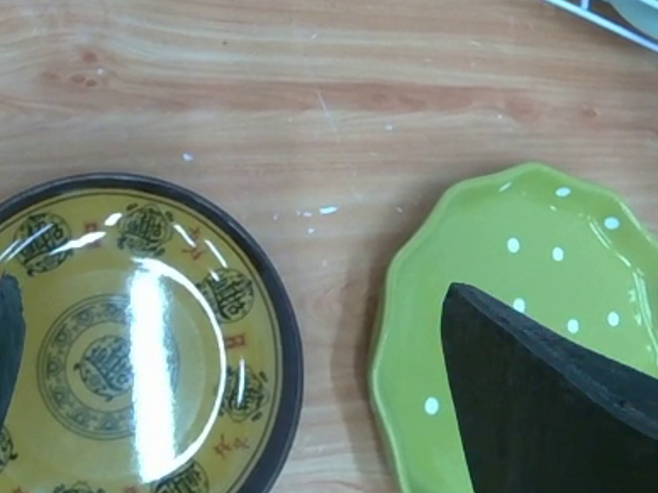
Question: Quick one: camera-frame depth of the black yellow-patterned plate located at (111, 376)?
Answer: 10.8 in

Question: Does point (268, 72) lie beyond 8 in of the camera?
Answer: Yes

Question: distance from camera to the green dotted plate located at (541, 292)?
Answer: 15.0 in

